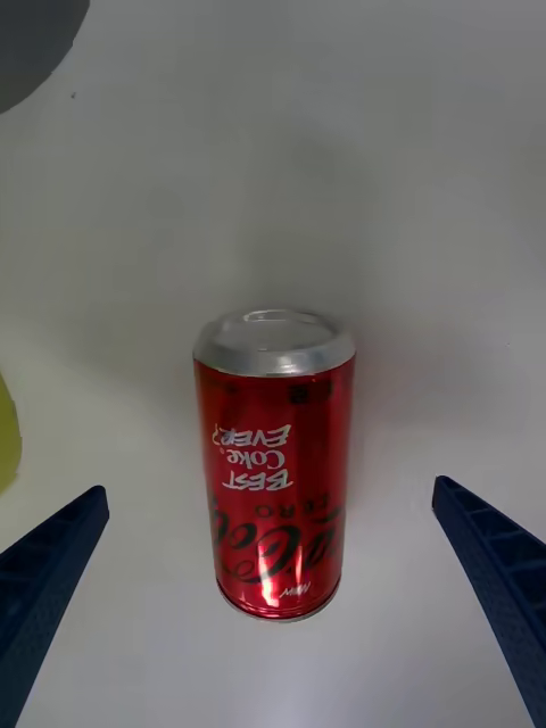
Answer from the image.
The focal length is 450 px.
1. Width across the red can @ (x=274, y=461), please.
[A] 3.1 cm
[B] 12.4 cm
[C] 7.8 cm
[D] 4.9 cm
[D] 4.9 cm
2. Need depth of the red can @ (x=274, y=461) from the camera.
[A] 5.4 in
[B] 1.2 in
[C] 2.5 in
[A] 5.4 in
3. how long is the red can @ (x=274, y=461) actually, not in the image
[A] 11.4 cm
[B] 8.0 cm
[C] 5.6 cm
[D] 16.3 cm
[A] 11.4 cm
